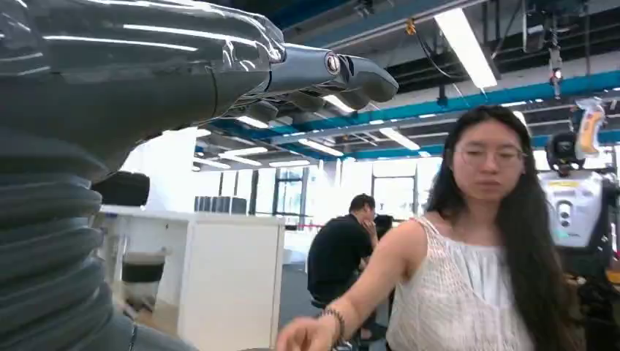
i need the depth for the surface at (133, 294)
(in mm) Return JSON.
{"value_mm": 654}
